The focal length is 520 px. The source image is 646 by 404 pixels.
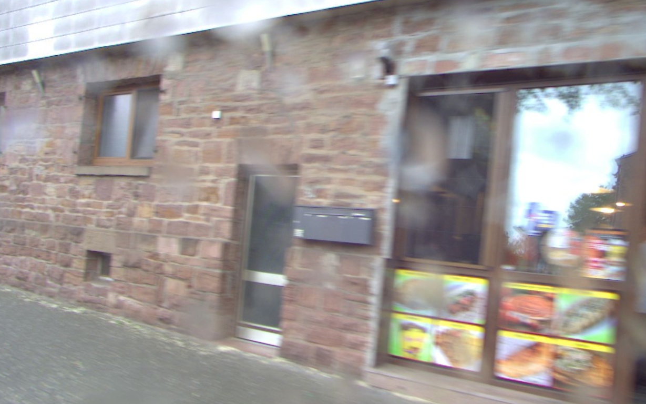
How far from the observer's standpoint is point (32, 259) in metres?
8.57

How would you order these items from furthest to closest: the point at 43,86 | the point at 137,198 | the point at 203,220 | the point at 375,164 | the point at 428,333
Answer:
the point at 43,86 > the point at 137,198 > the point at 203,220 > the point at 375,164 > the point at 428,333

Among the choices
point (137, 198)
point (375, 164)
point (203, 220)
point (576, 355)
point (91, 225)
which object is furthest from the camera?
point (91, 225)

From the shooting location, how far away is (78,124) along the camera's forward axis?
27.5 ft

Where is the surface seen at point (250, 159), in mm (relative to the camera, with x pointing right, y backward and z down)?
(-828, -6312, -469)

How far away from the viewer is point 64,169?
27.9 feet

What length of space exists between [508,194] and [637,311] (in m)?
1.47

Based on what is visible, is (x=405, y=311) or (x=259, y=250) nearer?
(x=405, y=311)

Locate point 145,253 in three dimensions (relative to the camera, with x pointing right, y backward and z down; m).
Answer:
(-2.30, -7.03, 0.66)

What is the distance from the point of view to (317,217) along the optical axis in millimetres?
5465

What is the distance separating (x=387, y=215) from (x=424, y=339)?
4.09 ft

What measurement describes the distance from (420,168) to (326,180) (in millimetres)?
1037

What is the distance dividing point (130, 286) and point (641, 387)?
6245 mm

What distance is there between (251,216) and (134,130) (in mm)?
2632

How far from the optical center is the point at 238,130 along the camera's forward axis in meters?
6.53

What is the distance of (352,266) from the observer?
520 cm

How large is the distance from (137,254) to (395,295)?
144 inches

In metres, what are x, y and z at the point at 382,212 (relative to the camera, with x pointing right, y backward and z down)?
(0.61, -5.24, 0.10)

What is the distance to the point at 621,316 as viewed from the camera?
4.06m

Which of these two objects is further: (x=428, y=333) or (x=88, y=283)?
(x=88, y=283)

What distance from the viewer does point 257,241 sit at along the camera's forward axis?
24.2 ft

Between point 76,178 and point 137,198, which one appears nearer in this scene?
point 137,198

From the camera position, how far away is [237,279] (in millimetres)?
6486
